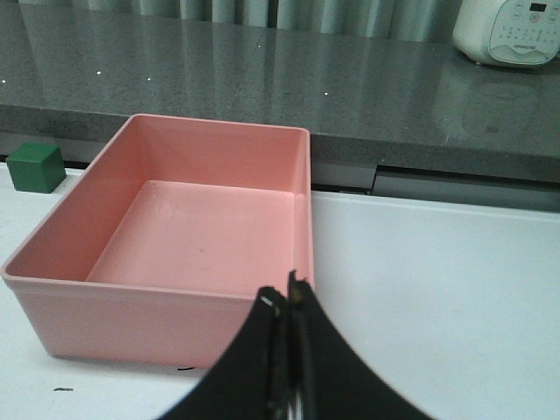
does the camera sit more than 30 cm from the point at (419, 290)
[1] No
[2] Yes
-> 2
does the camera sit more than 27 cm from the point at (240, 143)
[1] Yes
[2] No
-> 1
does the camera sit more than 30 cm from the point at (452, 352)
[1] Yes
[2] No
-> 1
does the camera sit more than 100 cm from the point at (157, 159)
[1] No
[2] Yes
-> 1
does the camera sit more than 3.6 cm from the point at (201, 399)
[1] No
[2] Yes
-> 2
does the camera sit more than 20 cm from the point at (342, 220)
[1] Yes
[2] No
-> 1
